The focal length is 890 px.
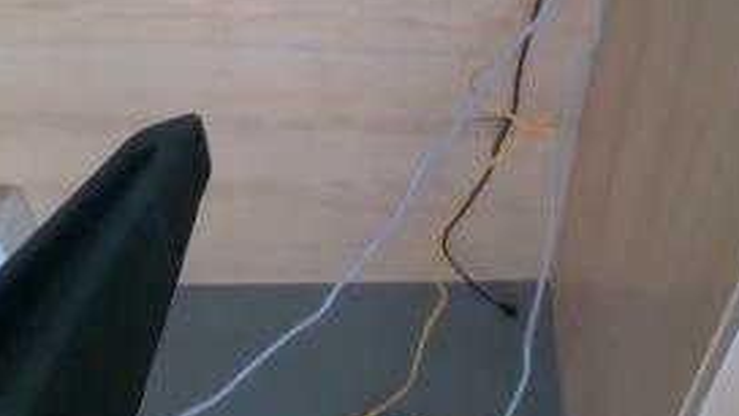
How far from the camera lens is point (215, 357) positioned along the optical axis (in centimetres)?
125.5

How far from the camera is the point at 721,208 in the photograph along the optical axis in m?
0.567

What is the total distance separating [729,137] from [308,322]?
31.35 inches

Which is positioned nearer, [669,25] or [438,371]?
[669,25]

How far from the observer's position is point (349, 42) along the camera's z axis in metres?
1.006

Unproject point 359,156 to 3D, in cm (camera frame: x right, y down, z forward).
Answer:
(-0.6, -6.2, 113.1)

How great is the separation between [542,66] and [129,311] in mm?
938

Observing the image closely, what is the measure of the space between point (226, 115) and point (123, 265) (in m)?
1.010

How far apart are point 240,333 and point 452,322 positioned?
284 mm

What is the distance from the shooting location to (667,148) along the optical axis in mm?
692

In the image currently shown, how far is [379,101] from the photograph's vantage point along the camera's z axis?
1067 millimetres

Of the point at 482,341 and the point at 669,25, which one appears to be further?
the point at 482,341

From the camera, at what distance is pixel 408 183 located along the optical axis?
1.165m

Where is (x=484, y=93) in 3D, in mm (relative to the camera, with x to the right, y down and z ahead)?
(137, -130, 1041)

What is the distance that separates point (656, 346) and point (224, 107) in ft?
1.921

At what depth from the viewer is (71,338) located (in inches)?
3.80

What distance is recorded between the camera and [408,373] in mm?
1213

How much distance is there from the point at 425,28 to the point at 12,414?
92.7 centimetres

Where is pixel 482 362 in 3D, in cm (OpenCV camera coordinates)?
(15.5, 20.6, 121.1)

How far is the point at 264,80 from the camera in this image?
1.056 m
